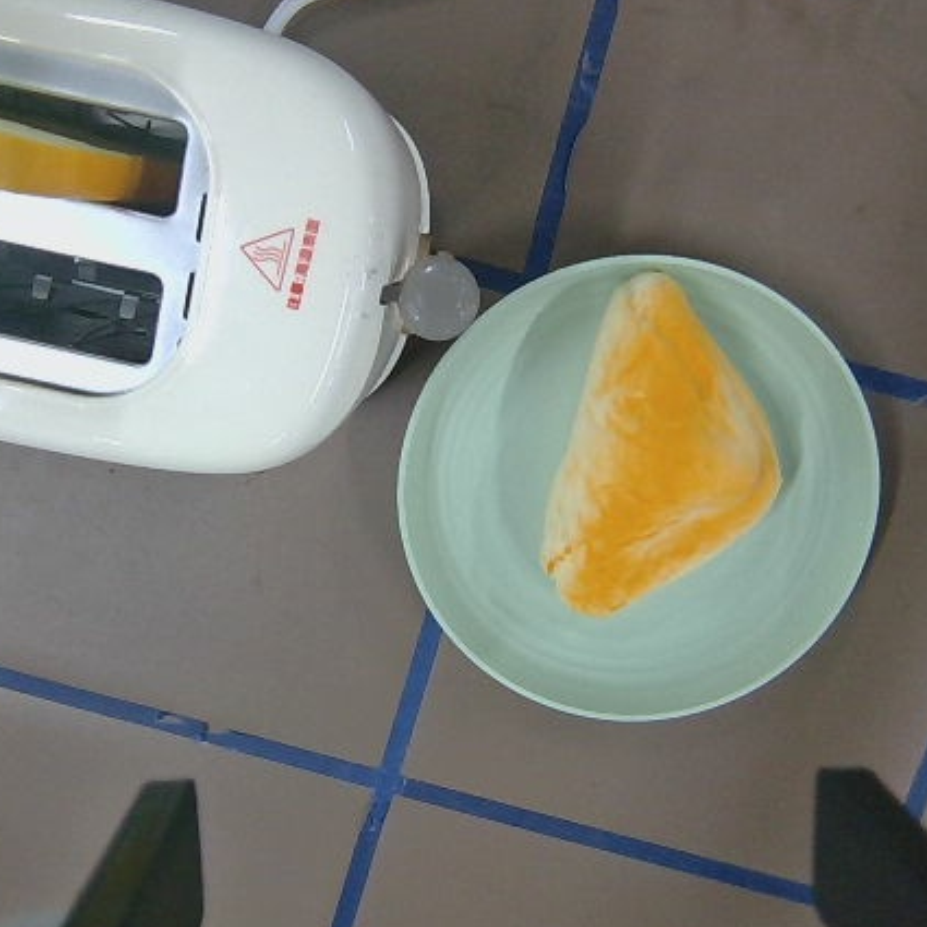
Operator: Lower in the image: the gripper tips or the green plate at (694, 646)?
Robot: the gripper tips
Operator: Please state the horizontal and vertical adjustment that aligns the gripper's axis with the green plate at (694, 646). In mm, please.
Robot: right: 106 mm / down: 65 mm
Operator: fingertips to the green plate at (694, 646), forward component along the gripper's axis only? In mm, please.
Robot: 283 mm
